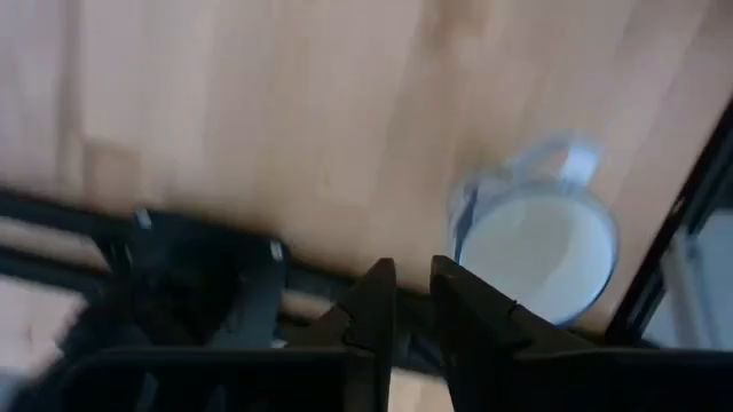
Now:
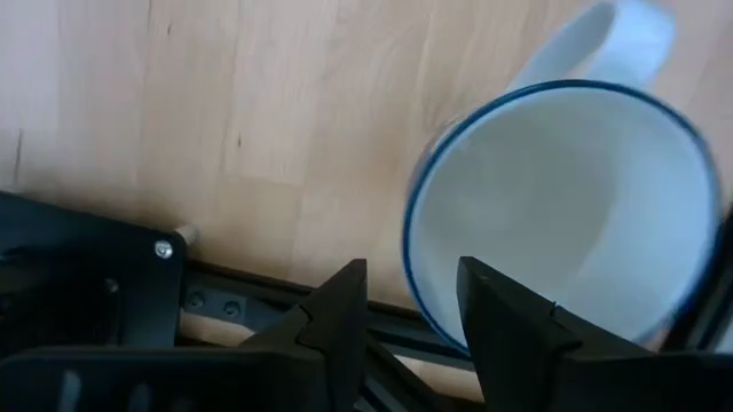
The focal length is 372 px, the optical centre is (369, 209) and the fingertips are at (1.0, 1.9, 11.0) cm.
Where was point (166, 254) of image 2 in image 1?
[279, 259]
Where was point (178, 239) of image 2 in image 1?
[285, 246]
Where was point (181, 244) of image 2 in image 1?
[287, 249]
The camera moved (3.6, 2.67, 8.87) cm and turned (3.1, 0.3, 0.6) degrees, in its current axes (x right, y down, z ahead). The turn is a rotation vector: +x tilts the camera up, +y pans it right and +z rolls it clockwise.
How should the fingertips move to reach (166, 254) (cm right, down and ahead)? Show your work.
Same point in image 1: (279, 259)
Lens distortion: small
Corrected for the turn = (279, 259) rotated by (-3.1, -0.3, -0.6) degrees = (277, 281)
Shift in x = 277 - 166 = 111 px
Pixels from centre = 277 - 369 = -92 px
Depth = (focal length * move right - pixels from centre * move ahead) / shift = (372 * 3.6 - (-92) * 8.87) / 111 = (1339.2 - (-816.04)) / 111 = 2155.24 / 111 = 19.4 cm
Right of the camera ≈ -10.7 cm
Down from the camera ≈ 2.4 cm
Offset = (right, down, depth) - fingertips = (-10.7, 2.4, 19.4) - (1.0, 1.9, 11.0) = (-11.7, 0.5, 8.4) cm
If I closed now, would that point be between the fingertips? no
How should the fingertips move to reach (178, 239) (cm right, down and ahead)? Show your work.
Same point in image 1: (285, 246)
Lens distortion: small
Corrected for the turn = (285, 246) rotated by (-3.1, -0.3, -0.6) degrees = (283, 267)
Shift in x = 283 - 178 = 105 px
Pixels from centre = 283 - 369 = -86 px
Depth = (focal length * move right - pixels from centre * move ahead) / shift = (372 * 3.6 - (-86) * 8.87) / 105 = (1339.2 - (-762.82)) / 105 = 2102.02 / 105 = 20.0 cm
Right of the camera = (x - centre x) * depth / focal length = (178 - 369) * 20.0 / 372 = -10.3 cm
Down from the camera = (y - centre y) * depth / focal length = (239 - 209) * 20.0 / 372 = 1.6 cm
Offset = (right, down, depth) - fingertips = (-10.3, 1.6, 20.0) - (1.0, 1.9, 11.0) = (-11.3, -0.3, 9.0) cm
If I closed now, would that point be between the fingertips? no
